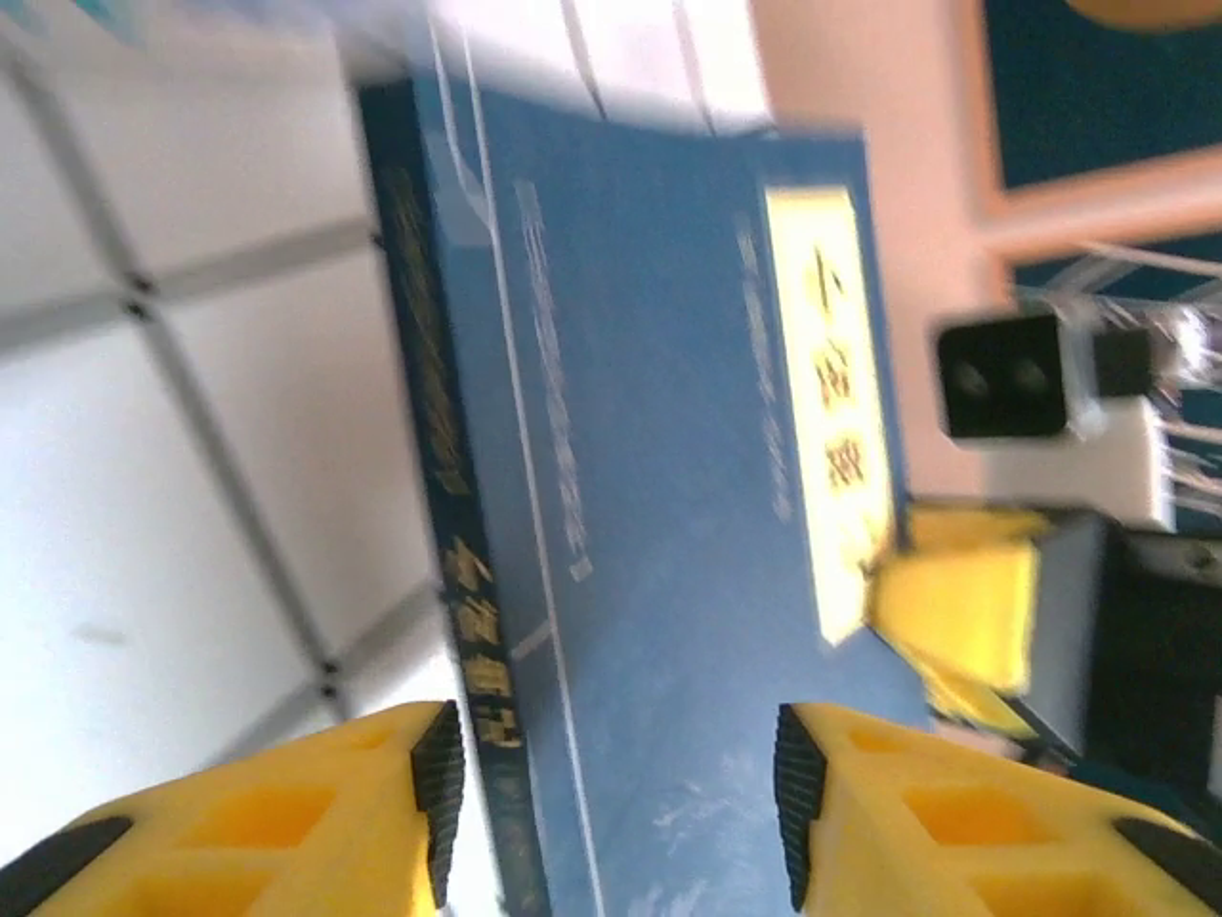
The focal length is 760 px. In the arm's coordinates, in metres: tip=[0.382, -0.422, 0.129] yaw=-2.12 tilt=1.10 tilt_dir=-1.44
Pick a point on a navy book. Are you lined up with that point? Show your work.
Navy book: at (638, 310)
Going straight down, the gripper lands at: (503, 721)
Error right in the image ~ 0.019 m
Error up in the image ~ 0.062 m
Image right, in the arm's axes = (cos(yaw), sin(yaw)) = (cos(-2.12), sin(-2.12)) = (-0.522, -0.853)
Image up, in the arm's axes = (-sin(yaw), cos(yaw)) = (0.853, -0.522)
Move = error right * image right + error up * image up = 0.019 * (-0.522, -0.853) + 0.062 * (0.853, -0.522) = (0.043, -0.049) m
Target = tip + move = (0.382, -0.422) + (0.043, -0.049) = (0.425, -0.471) m
Length of the move = sqrt(0.043**2 + (-0.049)**2) = 0.065 m
Lined up (within 0.02 m)? 0.065 >= 0.02, so no
